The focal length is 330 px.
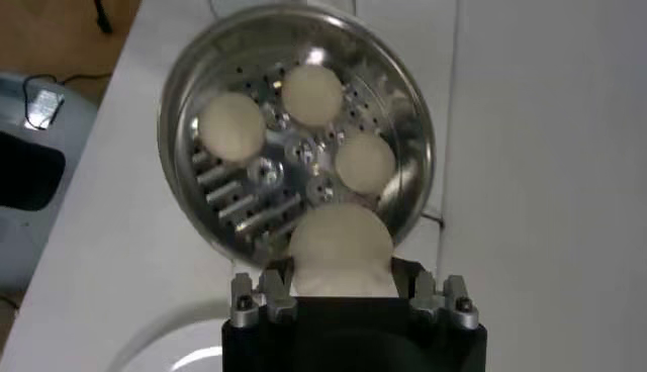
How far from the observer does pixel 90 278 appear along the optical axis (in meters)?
0.443

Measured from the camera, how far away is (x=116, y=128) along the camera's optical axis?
49.4cm

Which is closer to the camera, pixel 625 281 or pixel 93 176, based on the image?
pixel 625 281

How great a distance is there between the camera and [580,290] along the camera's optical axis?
1.190ft

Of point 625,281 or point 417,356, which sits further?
point 625,281

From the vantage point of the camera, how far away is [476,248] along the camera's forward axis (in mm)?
537

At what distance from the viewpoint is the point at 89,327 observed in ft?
1.415

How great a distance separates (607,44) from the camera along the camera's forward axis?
0.395 m

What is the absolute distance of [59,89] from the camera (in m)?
0.955

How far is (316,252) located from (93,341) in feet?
1.291

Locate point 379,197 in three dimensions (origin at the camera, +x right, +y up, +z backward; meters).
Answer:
(0.066, -0.013, -0.420)

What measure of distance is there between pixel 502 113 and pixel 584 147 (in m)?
0.166

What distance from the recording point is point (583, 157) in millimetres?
392

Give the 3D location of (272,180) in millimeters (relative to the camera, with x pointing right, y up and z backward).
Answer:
(-65, 8, -393)

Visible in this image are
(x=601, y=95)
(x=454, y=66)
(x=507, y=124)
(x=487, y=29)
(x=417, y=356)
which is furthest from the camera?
(x=454, y=66)

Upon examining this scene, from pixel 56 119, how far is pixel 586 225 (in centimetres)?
122.7

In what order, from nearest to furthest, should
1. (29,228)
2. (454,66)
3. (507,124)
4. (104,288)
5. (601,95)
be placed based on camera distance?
1. (601,95)
2. (104,288)
3. (507,124)
4. (454,66)
5. (29,228)

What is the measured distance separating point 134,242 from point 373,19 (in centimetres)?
59.2

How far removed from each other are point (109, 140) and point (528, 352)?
64.3cm

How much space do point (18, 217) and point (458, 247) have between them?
1.056m

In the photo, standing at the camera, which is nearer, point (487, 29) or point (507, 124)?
point (507, 124)

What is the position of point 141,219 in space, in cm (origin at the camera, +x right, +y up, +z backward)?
(-26.9, -4.7, -47.6)

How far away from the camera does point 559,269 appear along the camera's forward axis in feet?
1.284
